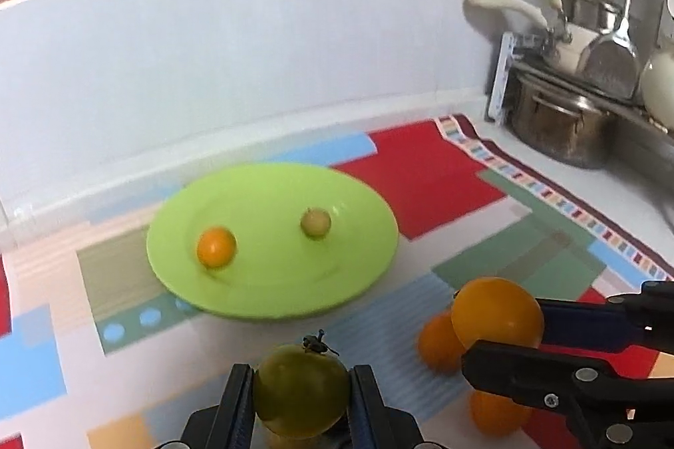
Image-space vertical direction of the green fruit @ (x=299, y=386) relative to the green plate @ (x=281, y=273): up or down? down
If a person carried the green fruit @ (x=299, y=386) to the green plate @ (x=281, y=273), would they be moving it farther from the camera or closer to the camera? farther
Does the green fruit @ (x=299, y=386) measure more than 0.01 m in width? Yep.
